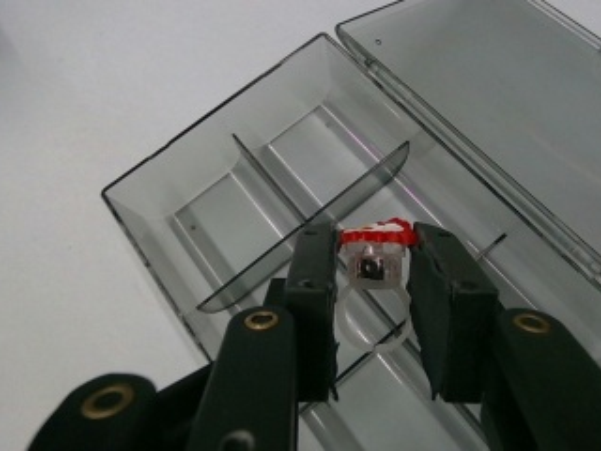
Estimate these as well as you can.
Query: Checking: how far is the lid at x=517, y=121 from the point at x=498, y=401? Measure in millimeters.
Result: 176
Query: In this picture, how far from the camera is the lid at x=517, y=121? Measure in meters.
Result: 0.198
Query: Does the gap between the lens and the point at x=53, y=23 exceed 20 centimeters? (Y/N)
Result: Y
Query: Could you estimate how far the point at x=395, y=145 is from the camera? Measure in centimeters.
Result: 20.6
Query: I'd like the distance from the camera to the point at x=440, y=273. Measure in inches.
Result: 3.0
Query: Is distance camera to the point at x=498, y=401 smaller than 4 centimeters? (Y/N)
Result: N
